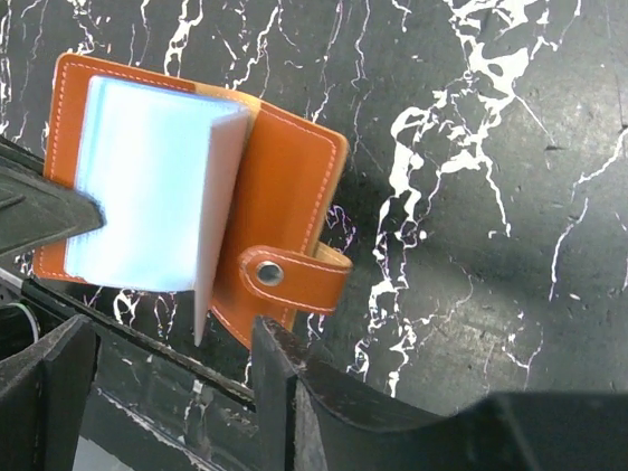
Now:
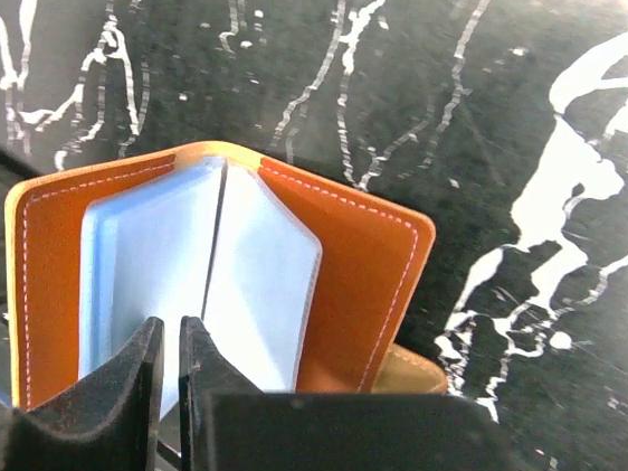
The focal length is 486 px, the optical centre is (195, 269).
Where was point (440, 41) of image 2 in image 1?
[347, 119]
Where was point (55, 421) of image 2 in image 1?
on the gripper
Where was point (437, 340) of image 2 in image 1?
[373, 252]
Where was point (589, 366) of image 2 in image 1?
[436, 243]
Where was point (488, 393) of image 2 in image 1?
[401, 272]
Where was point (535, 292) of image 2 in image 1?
[407, 215]
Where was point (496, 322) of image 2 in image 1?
[395, 234]
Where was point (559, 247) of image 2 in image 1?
[410, 192]
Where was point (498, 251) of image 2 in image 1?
[388, 200]
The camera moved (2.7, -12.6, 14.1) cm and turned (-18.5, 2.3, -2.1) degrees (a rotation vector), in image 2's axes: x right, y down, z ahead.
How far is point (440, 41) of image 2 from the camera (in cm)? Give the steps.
Match in image 1: (347, 119)
Lens distortion: small
Corrected for the turn = (347, 119) rotated by (18.5, -2.3, 2.1) degrees = (359, -69)
Disparity in y = -69 - 41 = -110 px
Pixels from centre = -69 - 269 = -338 px
Depth = (focal length · move down - pixels from centre · move ahead) / disparity = (486 · (-12.6) - (-338) · 14.1) / (-110) = (-6123.6 - (-4765.8)) / (-110) = -1357.8 / (-110) = 12.3 cm
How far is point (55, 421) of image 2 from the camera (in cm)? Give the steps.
Match in image 1: it moves with the camera, so can't triangulate
Depth by eye ≈ 7.3 cm
